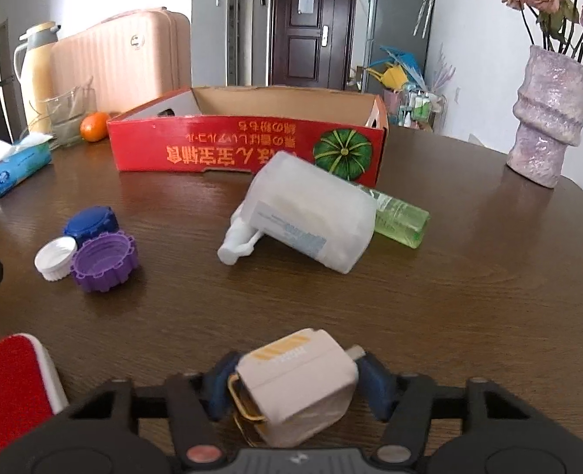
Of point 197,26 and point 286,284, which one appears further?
point 197,26

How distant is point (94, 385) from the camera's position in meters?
0.144

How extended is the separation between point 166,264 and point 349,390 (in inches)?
6.74

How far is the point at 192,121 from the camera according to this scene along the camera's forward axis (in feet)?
1.060

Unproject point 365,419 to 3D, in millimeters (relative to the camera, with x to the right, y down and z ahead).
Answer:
(36, 89, 138)

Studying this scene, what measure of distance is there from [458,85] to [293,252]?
1.845 metres

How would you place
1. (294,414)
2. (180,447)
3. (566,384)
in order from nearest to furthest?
1. (180,447)
2. (294,414)
3. (566,384)

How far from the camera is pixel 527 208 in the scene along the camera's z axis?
13.80 inches

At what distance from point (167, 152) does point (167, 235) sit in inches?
5.49

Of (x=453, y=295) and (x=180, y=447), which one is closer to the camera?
(x=180, y=447)

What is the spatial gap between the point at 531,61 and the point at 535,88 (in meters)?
0.055

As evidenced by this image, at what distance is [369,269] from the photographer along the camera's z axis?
0.232 m

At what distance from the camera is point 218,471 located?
4.5cm

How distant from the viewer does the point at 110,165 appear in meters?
0.405

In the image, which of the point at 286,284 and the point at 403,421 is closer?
the point at 403,421

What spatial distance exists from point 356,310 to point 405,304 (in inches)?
1.43

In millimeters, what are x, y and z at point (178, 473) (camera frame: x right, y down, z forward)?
(-22, 43, 45)

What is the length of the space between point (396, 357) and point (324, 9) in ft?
16.083

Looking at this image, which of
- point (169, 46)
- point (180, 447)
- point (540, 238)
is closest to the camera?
point (180, 447)

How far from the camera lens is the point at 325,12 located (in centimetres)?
376.9

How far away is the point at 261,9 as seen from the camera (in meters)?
3.633

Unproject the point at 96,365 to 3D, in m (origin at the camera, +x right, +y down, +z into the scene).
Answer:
(-0.117, 0.071, 0.155)

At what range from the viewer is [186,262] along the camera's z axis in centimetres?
23.4
